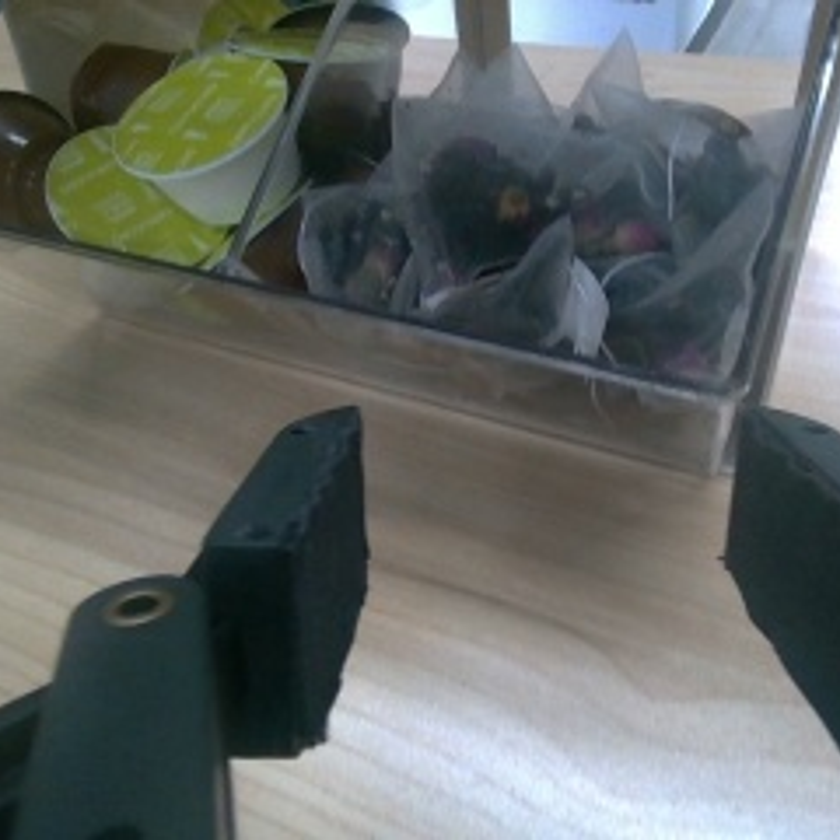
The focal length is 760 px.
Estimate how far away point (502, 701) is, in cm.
19.0
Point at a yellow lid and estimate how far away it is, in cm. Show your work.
Pixel: (211, 110)
Edges: (120, 162), (279, 67)
Size in the image = √((279 − 120)² + (162 − 67)²) = 185 px
Real size ≈ 5.3 cm
Distance = focal length × real size / size in the image = 760 × 5.3 / 185 = 21.8 cm
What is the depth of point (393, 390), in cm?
26.4
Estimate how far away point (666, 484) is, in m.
0.231
